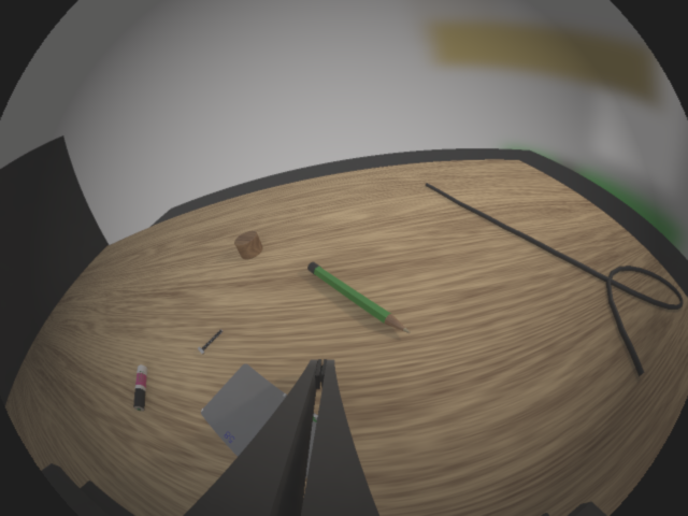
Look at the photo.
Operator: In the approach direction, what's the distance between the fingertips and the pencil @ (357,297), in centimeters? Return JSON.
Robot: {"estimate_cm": 4.2}
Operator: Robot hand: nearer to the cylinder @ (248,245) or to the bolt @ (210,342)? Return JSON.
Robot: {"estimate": "bolt"}
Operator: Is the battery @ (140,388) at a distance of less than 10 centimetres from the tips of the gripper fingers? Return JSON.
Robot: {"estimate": false}
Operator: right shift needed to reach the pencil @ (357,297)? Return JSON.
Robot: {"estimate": true}
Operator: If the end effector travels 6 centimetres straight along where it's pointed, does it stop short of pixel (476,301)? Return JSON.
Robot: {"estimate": false}
